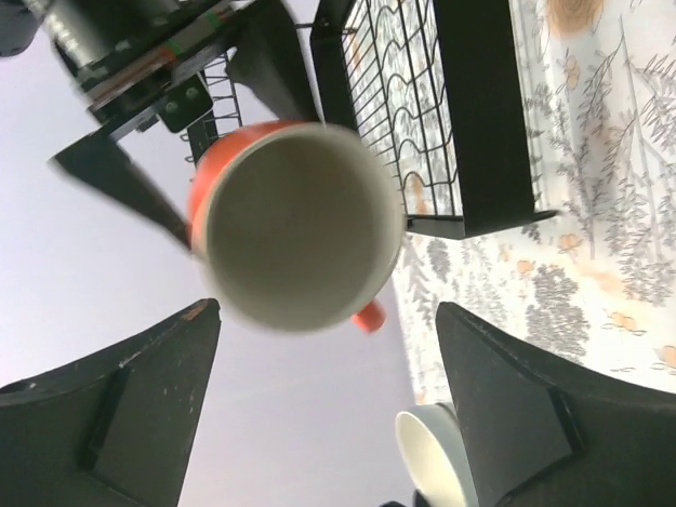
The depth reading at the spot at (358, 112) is 63.4 cm.
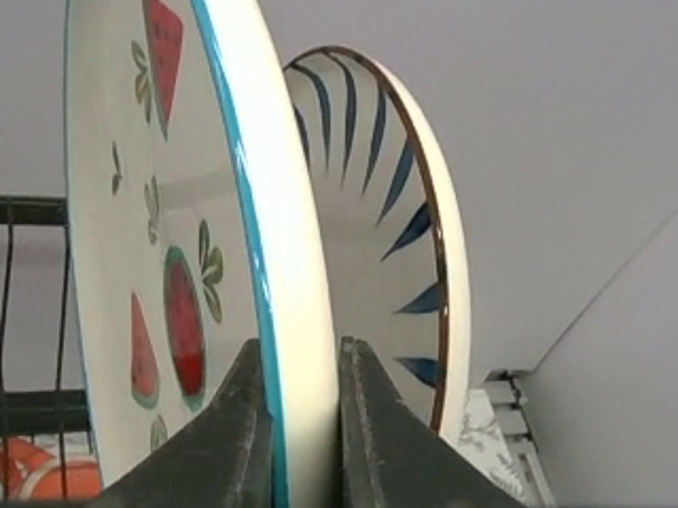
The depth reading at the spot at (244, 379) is 12.0 cm.
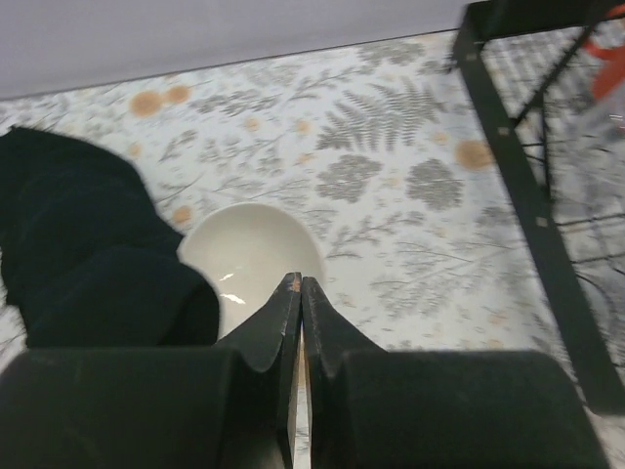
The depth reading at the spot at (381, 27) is 48.2 cm.
